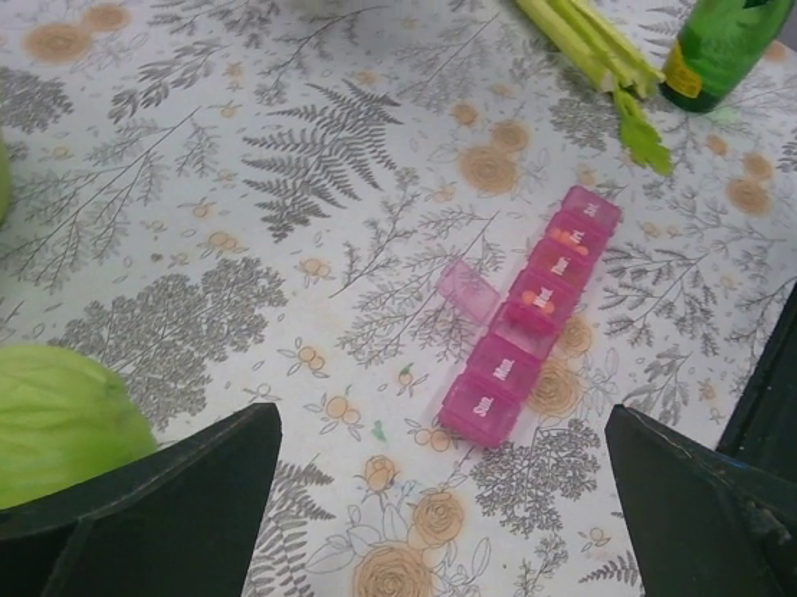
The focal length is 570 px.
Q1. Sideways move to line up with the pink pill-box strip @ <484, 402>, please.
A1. 0.020 m right

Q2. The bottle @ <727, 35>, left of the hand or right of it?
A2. right

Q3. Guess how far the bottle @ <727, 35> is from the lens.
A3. approximately 0.427 m

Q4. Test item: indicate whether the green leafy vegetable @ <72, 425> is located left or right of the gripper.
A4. left

